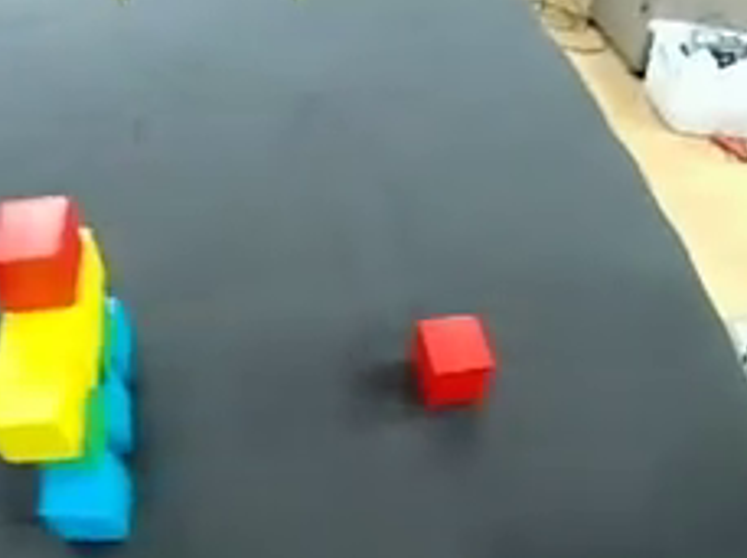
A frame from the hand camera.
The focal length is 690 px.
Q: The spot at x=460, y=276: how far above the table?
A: 0.0cm.
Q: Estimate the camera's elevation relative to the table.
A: 28.6cm.
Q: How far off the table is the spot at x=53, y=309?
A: 9.0cm.
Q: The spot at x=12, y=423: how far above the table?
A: 8.8cm.
